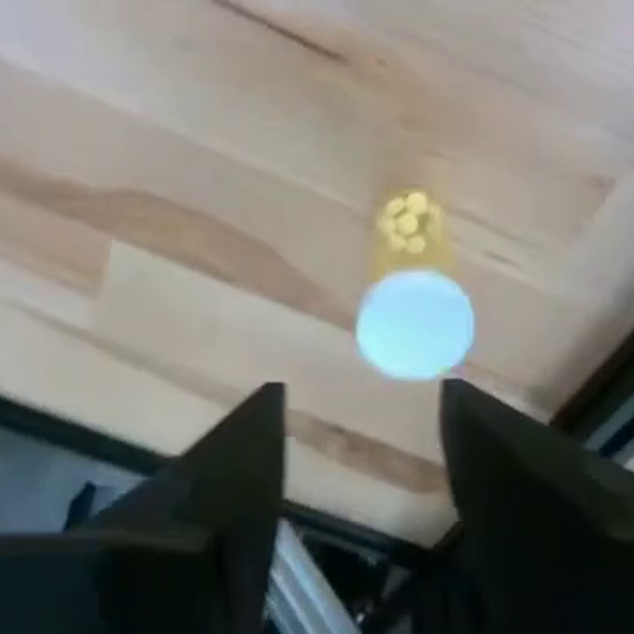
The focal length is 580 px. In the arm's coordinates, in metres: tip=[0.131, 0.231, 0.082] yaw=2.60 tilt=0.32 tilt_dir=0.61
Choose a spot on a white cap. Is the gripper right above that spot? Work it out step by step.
White cap: at (416, 309)
Spot straight below the gripper: (385, 307)
Offset right in the picture ≈ 0.007 m
Offset up in the picture ≈ 0.001 m
Picture right, in the arm's axes = (cos(yaw), sin(yaw)) = (cos(2.60), sin(2.60)) = (-0.857, 0.516)
Picture up, in the arm's axes = (-sin(yaw), cos(yaw)) = (-0.516, -0.857)
Move = offset right * picture right + offset up * picture up = 0.007 * (-0.857, 0.516) + 0.001 * (-0.516, -0.857) = (-0.007, 0.003) m
Target = tip + move = (0.131, 0.231) + (-0.007, 0.003) = (0.124, 0.234) m
Length of the move = sqrt((-0.007)^2 + 0.003^2) = 0.008 m
Lined up (within 0.02 m)? 0.008 < 0.02, so yes
